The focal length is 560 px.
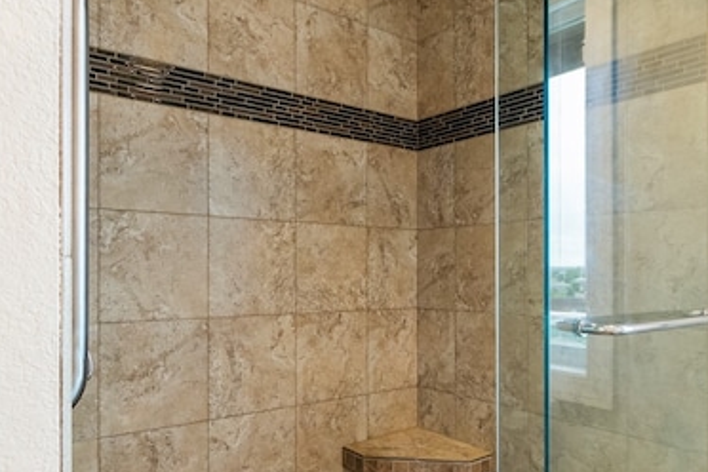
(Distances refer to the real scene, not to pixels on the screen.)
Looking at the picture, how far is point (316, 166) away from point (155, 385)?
3.51ft

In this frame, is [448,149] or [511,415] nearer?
[511,415]

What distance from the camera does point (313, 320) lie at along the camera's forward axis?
2.25 meters

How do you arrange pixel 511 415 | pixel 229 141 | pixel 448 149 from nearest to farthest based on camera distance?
1. pixel 511 415
2. pixel 229 141
3. pixel 448 149

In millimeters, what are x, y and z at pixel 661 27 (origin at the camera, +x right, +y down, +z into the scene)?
(774, -520, 1493)

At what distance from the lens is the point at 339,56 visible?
2.44 m

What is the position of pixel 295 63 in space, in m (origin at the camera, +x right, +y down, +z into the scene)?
(-0.24, -0.69, 2.31)

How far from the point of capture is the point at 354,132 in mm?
2459

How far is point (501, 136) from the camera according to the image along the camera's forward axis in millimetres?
1286

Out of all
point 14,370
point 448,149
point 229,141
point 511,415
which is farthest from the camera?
point 448,149

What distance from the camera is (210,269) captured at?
6.57ft

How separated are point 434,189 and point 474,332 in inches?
26.5

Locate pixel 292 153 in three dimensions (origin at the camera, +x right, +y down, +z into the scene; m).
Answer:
(-0.25, -0.32, 2.26)

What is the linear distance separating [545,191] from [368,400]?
1494mm

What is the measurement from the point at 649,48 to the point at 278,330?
4.90 ft

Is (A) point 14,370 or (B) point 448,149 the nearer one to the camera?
(A) point 14,370

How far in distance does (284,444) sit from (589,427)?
1.24 m

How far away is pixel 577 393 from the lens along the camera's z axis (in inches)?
48.5

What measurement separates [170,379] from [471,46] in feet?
5.97

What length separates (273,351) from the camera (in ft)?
6.98

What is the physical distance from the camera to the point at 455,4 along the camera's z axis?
2556 millimetres

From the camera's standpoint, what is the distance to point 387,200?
2.54m
